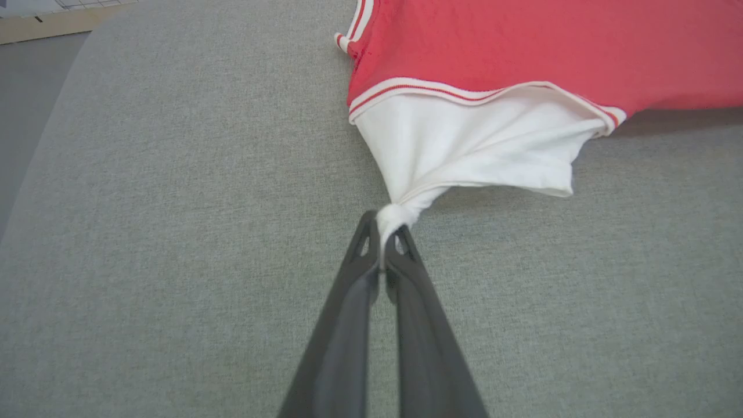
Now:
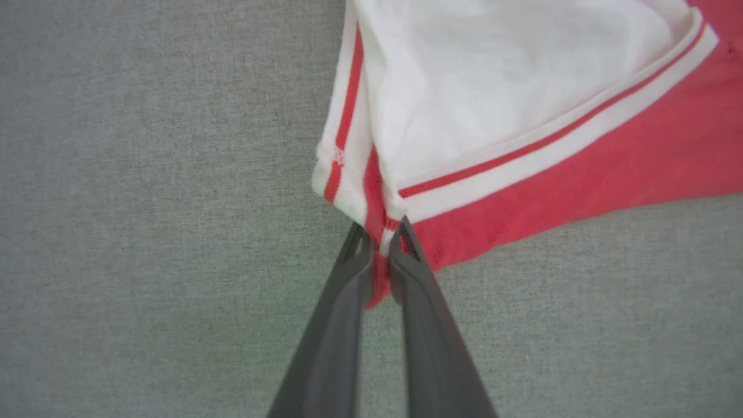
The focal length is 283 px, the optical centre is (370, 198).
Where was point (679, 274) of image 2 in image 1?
[655, 336]
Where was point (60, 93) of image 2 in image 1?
[193, 221]
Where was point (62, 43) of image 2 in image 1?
[196, 185]
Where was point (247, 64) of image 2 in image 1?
[340, 203]
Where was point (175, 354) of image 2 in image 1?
out of view
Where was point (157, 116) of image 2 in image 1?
[274, 239]
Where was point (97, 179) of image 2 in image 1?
[223, 286]
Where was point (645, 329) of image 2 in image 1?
[642, 381]
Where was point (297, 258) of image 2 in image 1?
[381, 342]
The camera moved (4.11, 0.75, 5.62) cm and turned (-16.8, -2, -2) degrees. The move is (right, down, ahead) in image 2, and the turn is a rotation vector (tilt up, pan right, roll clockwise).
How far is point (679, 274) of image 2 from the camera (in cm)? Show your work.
In image 1: (655, 336)
Lens distortion: too large to triangulate
Estimated depth ≈ 11.2 cm
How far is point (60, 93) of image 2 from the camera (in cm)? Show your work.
In image 1: (193, 221)
Lens distortion: too large to triangulate
Estimated depth ≈ 12.9 cm
